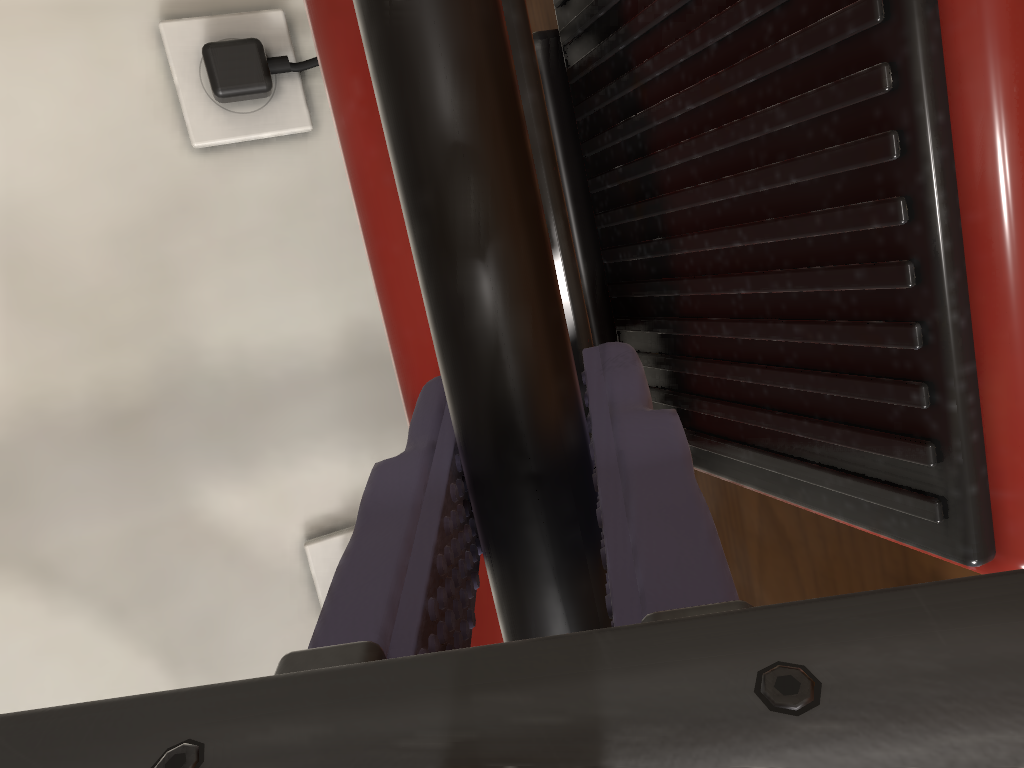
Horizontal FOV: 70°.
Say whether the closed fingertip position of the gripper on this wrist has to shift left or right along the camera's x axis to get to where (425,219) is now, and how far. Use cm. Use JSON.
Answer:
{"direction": "left", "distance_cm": 1.8}

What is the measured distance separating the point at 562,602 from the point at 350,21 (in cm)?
13.2

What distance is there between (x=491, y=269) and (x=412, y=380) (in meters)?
0.08

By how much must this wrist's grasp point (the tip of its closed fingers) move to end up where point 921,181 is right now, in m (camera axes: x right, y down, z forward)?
(0.106, -0.058, 0.047)

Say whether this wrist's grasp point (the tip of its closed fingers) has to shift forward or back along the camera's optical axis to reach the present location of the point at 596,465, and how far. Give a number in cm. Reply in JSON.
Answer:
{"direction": "back", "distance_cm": 4.3}

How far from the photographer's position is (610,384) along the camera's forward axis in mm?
129

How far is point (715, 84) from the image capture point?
0.26 metres

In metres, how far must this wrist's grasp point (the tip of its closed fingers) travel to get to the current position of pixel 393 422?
0.44

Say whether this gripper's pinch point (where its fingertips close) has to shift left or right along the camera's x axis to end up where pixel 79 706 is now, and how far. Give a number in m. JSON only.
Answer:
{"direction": "left", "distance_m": 0.047}

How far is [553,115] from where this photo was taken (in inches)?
15.08

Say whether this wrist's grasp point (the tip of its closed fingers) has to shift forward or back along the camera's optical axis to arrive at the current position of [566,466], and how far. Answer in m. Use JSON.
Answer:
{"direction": "back", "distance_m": 0.038}

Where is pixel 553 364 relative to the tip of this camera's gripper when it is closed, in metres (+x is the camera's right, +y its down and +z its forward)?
(0.002, -0.006, -0.039)

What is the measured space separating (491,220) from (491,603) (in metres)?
0.11

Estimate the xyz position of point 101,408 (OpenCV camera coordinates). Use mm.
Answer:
(-287, 17, 515)

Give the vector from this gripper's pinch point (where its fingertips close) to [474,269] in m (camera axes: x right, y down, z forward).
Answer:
(-0.010, -0.020, -0.044)

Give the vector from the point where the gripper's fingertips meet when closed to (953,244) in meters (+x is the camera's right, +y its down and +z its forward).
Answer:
(0.116, -0.042, 0.048)

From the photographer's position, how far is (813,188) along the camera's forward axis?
23.6 centimetres

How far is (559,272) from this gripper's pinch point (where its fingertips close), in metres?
0.04

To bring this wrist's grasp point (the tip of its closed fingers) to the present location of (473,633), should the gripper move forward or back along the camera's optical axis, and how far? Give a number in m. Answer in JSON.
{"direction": "forward", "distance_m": 0.039}

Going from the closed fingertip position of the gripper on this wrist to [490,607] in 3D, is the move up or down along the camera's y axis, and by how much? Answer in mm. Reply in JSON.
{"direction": "down", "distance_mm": 54}
